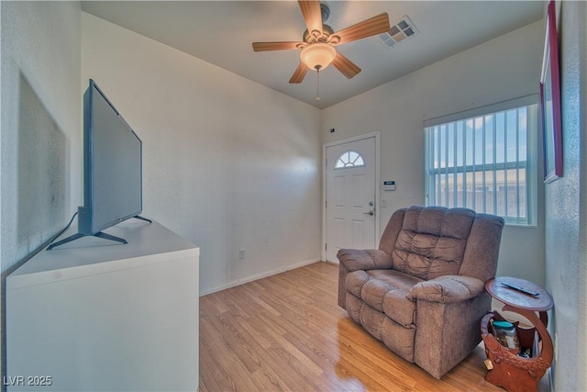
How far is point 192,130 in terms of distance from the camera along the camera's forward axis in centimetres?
253

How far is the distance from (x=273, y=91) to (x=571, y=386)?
3.59 m

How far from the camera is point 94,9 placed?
1888 mm

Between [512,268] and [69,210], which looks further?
[512,268]

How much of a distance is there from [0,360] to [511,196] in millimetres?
3263

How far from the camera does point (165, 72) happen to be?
7.69ft

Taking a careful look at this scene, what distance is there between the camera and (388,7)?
1.80 m

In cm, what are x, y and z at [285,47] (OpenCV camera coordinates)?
(-6, -116, 172)

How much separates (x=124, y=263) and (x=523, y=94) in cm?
318

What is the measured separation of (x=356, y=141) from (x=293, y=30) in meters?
1.85

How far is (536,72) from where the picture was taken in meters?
1.96

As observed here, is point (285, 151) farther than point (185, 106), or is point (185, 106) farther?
point (285, 151)

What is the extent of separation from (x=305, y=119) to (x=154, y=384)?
363cm

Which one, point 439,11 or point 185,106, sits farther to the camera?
point 185,106

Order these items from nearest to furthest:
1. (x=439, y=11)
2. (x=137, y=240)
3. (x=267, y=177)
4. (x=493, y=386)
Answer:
(x=137, y=240), (x=493, y=386), (x=439, y=11), (x=267, y=177)

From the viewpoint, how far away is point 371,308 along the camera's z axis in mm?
1726

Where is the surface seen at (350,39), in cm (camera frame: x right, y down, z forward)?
(43, -116, 165)

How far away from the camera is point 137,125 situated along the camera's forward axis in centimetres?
218

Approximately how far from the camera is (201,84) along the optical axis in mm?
2586

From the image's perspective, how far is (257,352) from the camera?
5.34 ft

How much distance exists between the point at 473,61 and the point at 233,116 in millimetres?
2739

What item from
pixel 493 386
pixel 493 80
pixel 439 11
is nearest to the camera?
pixel 493 386

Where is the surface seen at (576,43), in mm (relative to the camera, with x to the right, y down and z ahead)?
(988, -531, 771)
